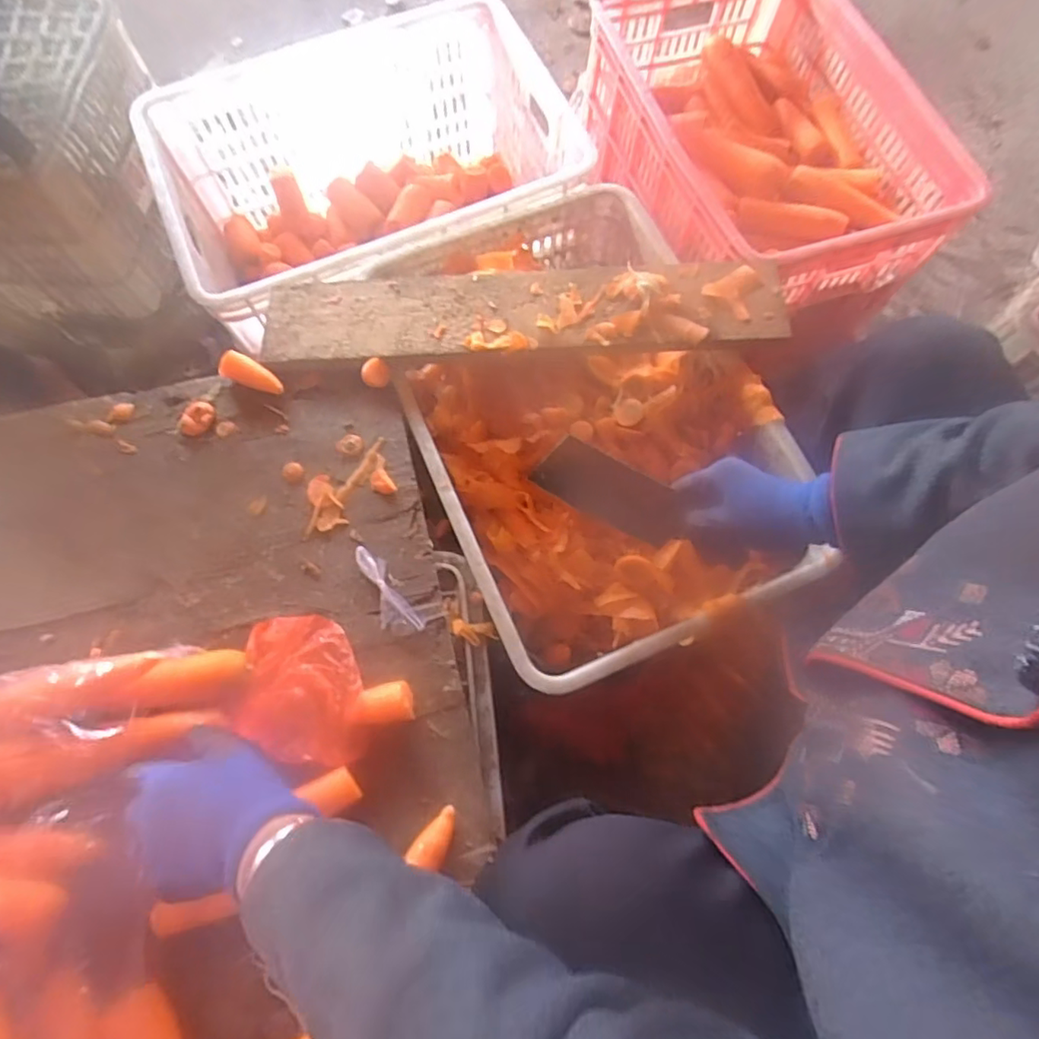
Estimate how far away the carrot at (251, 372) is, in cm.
59.9
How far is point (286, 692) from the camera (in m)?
0.484
